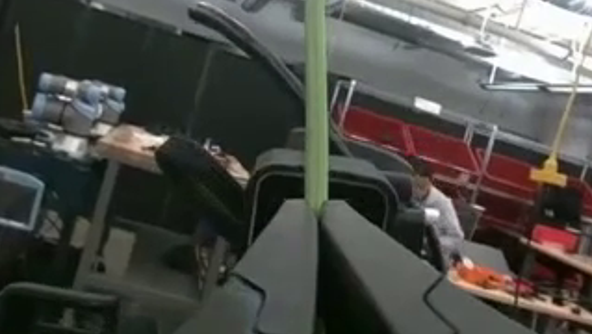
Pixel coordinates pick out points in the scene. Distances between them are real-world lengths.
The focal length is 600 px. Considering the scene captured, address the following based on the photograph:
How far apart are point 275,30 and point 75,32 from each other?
5.160 ft

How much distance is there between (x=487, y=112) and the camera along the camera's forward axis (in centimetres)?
489.1

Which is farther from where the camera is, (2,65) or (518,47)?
(518,47)

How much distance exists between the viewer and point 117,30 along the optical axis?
4169 millimetres

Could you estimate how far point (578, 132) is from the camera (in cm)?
497.9

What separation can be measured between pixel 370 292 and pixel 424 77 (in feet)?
16.05

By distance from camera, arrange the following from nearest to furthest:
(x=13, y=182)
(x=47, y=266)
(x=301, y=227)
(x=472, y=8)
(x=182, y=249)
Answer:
(x=301, y=227)
(x=13, y=182)
(x=47, y=266)
(x=182, y=249)
(x=472, y=8)

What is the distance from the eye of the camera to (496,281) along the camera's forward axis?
136.62 inches

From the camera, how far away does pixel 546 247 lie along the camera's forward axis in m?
4.13

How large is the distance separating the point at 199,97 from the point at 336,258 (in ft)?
13.66

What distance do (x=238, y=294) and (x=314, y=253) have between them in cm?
1.7

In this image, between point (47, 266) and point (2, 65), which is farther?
point (47, 266)

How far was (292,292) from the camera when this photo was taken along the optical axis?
0.236 feet

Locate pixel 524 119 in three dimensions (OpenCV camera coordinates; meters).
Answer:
(1.838, -0.392, 4.946)

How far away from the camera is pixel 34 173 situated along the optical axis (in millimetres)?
2542

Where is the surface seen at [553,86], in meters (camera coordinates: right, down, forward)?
(2.084, -0.663, 4.945)

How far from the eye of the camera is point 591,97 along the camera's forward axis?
498.8cm

